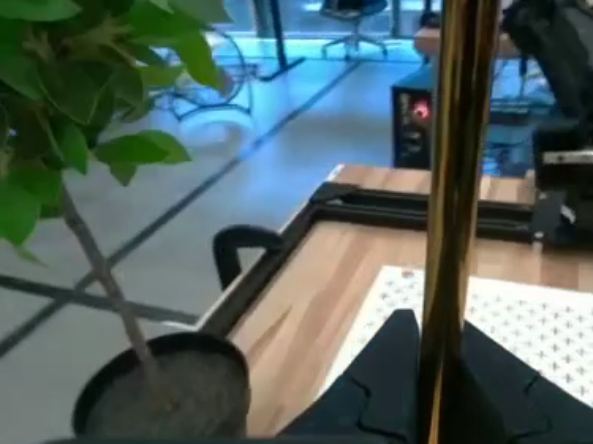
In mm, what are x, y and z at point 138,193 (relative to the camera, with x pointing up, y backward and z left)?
(155, -3073, 872)

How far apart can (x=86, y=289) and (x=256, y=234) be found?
1.708 m

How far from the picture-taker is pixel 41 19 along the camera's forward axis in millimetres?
172

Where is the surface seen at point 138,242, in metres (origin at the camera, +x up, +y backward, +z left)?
(-0.102, -2.567, 0.732)

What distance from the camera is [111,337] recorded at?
1913 millimetres

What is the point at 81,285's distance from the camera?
2.248m

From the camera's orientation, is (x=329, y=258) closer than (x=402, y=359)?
No

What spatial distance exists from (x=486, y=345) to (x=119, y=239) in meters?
2.682

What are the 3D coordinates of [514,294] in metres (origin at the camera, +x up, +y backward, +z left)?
(-0.057, -0.380, -0.172)

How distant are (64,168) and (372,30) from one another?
5.131 metres

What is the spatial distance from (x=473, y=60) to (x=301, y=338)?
552 mm

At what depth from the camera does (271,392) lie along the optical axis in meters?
0.529

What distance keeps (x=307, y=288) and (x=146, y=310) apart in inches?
60.49

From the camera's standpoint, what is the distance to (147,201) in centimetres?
295.4

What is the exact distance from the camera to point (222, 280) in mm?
756

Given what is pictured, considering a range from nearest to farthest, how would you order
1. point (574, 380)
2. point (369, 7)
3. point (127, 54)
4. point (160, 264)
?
point (127, 54), point (574, 380), point (160, 264), point (369, 7)

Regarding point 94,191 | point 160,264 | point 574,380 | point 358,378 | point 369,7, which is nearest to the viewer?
point 358,378

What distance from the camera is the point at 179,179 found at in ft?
10.432

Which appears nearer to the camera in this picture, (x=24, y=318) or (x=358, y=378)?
(x=358, y=378)

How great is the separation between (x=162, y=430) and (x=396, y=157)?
290.0 cm

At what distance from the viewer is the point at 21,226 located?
21.4cm

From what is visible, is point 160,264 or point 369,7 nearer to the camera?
point 160,264

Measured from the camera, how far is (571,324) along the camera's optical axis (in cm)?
34.1
